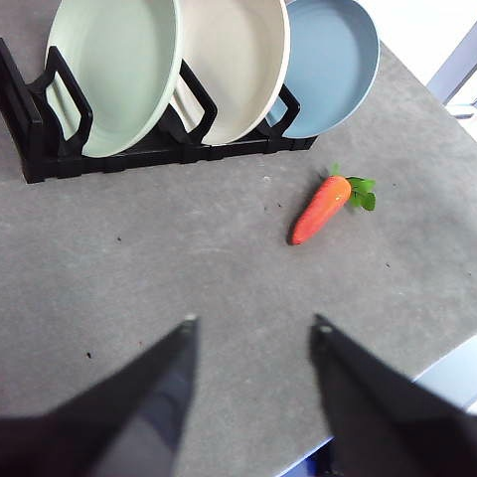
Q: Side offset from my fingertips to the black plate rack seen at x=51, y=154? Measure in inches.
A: 7.9 in left
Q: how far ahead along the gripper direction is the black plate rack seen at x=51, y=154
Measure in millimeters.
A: 329 mm
